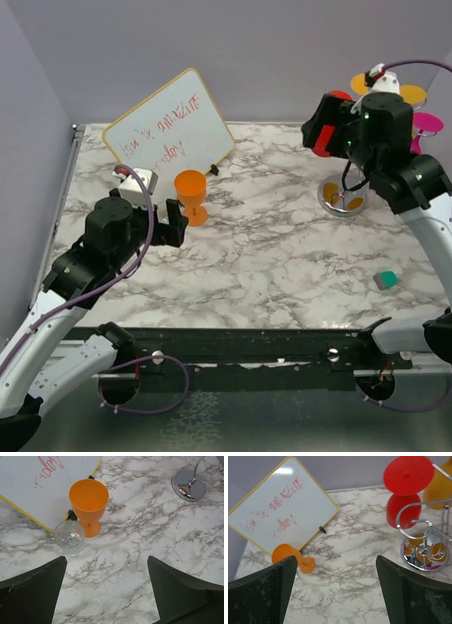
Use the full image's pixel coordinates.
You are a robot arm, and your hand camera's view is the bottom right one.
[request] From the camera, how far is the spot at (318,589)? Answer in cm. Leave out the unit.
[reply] 54.2
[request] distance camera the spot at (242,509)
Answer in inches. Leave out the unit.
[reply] 19.3
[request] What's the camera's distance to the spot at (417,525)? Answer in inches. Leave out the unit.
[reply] 20.4
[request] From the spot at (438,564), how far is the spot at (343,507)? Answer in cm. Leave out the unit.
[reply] 43.8
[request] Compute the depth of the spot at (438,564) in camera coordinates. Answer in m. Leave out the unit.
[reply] 0.442
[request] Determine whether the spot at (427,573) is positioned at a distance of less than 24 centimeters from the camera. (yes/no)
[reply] no
